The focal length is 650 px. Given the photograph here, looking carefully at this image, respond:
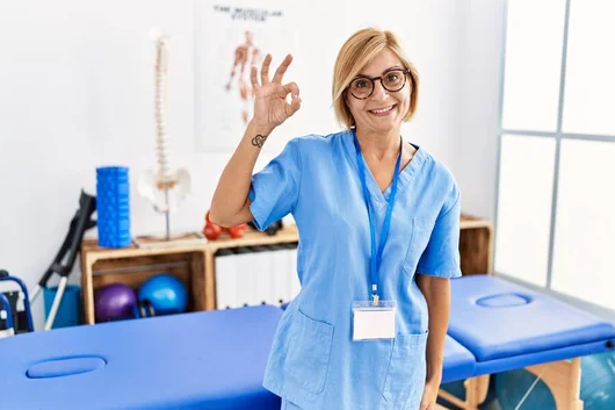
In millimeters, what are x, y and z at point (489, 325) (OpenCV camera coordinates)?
(585, 389, 2091)

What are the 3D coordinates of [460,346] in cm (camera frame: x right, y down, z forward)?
(46, 43, 196)

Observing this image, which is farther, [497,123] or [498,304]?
[497,123]

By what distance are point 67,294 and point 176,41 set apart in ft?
4.11

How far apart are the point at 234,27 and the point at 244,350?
1.83 m

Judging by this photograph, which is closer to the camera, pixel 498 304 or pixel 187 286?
pixel 498 304

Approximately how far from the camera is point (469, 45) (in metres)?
3.61

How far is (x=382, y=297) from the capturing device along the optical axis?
4.59 feet

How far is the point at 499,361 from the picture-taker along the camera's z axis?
6.40 ft

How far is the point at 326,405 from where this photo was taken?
1.38m

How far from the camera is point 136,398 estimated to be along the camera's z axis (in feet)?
5.10

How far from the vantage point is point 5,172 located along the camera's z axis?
9.42ft

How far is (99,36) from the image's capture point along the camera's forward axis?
2.94m

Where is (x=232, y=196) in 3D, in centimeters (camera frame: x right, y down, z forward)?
(-15, -2, 134)

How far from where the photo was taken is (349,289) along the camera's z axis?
137 centimetres

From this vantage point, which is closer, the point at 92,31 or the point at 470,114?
the point at 92,31

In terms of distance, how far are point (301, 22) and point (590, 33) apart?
1.37 metres

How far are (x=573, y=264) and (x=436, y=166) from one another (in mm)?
1857

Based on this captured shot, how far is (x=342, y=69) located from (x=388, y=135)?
179mm

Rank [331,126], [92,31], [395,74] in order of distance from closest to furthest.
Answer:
[395,74]
[92,31]
[331,126]

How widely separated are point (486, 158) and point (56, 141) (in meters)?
2.17

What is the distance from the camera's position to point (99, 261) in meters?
3.04

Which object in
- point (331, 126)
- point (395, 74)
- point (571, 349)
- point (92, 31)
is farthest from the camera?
point (331, 126)
